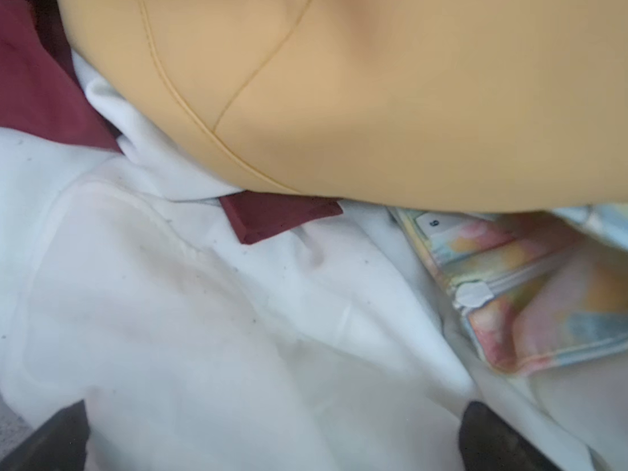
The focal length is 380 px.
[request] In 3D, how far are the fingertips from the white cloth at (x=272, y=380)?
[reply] Approximately 0.5 in.
